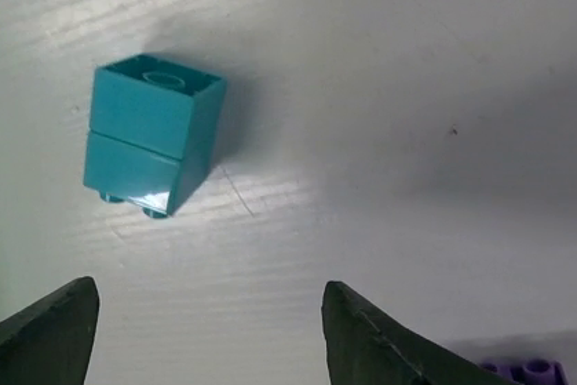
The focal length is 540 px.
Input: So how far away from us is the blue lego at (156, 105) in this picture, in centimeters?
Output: 15.3 centimeters.
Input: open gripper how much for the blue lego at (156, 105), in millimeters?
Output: 40 millimeters.
